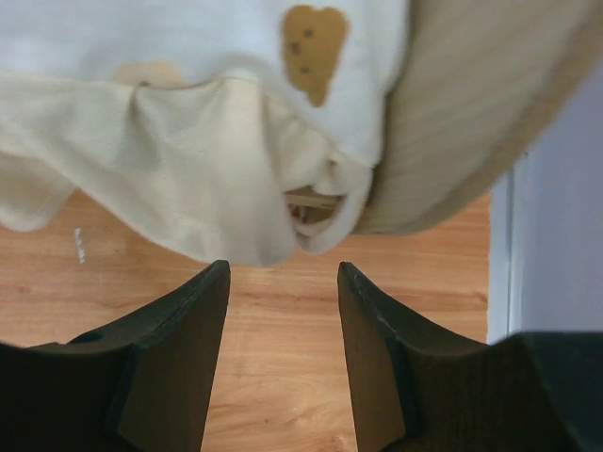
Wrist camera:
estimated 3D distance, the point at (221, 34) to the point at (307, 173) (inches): 2.7
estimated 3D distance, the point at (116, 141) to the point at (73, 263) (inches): 6.2
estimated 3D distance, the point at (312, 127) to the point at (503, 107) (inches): 3.1
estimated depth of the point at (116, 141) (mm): 161
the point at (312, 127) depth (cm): 16.7
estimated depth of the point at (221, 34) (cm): 13.9
